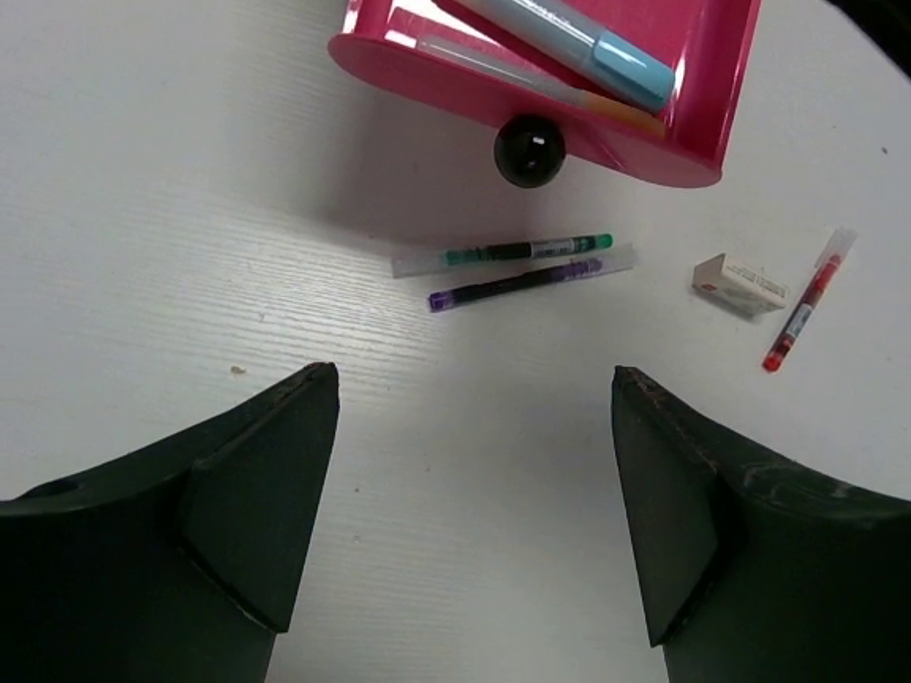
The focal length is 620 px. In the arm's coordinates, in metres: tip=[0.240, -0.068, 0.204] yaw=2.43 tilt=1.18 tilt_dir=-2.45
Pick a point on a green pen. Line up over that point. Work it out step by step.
Green pen: at (419, 263)
Spot straight below the gripper: (348, 432)
Offset right in the image ~ 0.032 m
Offset up in the image ~ 0.094 m
Image right, in the arm's axes = (cos(yaw), sin(yaw)) = (cos(2.43), sin(2.43)) = (-0.757, 0.653)
Image up, in the arm's axes = (-sin(yaw), cos(yaw)) = (-0.653, -0.757)
Move = offset right * image right + offset up * image up = 0.032 * (-0.757, 0.653) + 0.094 * (-0.653, -0.757) = (-0.086, -0.050) m
Target = tip + move = (0.240, -0.068) + (-0.086, -0.050) = (0.154, -0.118) m
Length of the move = sqrt((-0.086)**2 + (-0.050)**2) = 0.099 m
Lined up before the move (within 0.02 m)? 0.099 >= 0.02, so no
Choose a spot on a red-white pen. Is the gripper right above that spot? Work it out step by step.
Red-white pen: at (842, 241)
Spot straight below the gripper: (348, 432)
Offset right in the image ~ 0.364 m
Offset up in the image ~ 0.154 m
Image right, in the arm's axes = (cos(yaw), sin(yaw)) = (cos(2.43), sin(2.43)) = (-0.757, 0.653)
Image up, in the arm's axes = (-sin(yaw), cos(yaw)) = (-0.653, -0.757)
Move = offset right * image right + offset up * image up = 0.364 * (-0.757, 0.653) + 0.154 * (-0.653, -0.757) = (-0.376, 0.121) m
Target = tip + move = (0.240, -0.068) + (-0.376, 0.121) = (-0.136, 0.053) m
Length of the move = sqrt((-0.376)**2 + 0.121**2) = 0.395 m
Lined up (within 0.02 m)? 0.395 >= 0.02, so no
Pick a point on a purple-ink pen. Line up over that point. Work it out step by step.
Purple-ink pen: at (620, 260)
Spot straight below the gripper: (348, 432)
Offset right in the image ~ 0.164 m
Offset up in the image ~ 0.113 m
Image right, in the arm's axes = (cos(yaw), sin(yaw)) = (cos(2.43), sin(2.43)) = (-0.757, 0.653)
Image up, in the arm's axes = (-sin(yaw), cos(yaw)) = (-0.653, -0.757)
Move = offset right * image right + offset up * image up = 0.164 * (-0.757, 0.653) + 0.113 * (-0.653, -0.757) = (-0.198, 0.022) m
Target = tip + move = (0.240, -0.068) + (-0.198, 0.022) = (0.042, -0.046) m
Length of the move = sqrt((-0.198)**2 + 0.022**2) = 0.199 m
Lined up before the move (within 0.02 m)? 0.199 >= 0.02, so no
